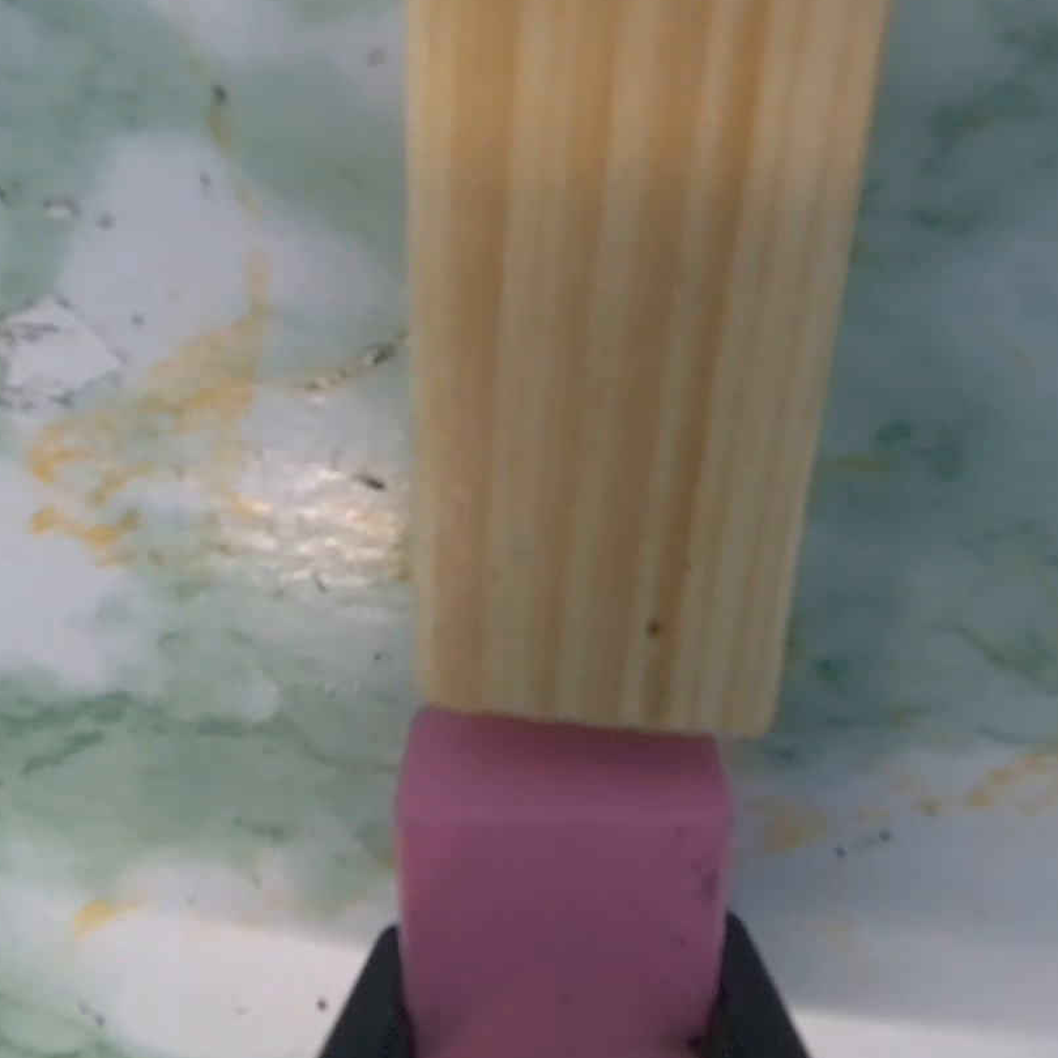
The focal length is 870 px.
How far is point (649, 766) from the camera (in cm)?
7.3
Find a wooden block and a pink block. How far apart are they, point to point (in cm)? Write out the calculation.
Wooden block: at (630, 252), depth ≈ 5.8 cm
Pink block: at (554, 862), depth ≈ 7.3 cm
Offset across the image ≈ 4.4 cm
Depth offset = 7.3 − 5.8 = 1.5 cm
Straight-line distance = √(offset across the image² + depth offset²) = √(4.4² + 1.5²) = 4.6 cm
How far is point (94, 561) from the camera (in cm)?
8.8
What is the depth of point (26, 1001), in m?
0.112
